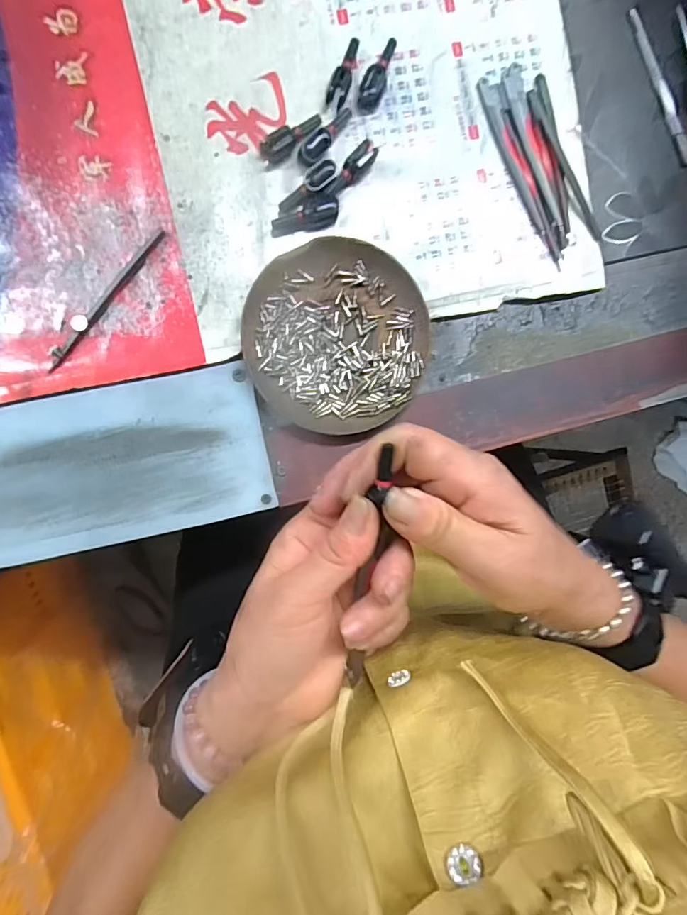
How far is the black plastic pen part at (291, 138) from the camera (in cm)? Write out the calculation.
Opposite edges: (261, 159), (320, 116)
Actual size ≈ 4.5 cm
Size in pixels = √((320 - 261)² + (159 - 116)²) = 73 px
Focal length ≈ 480 px
Distance = focal length · actual size / size in pixels = 480 · 4.5 / 73 = 29.6 cm
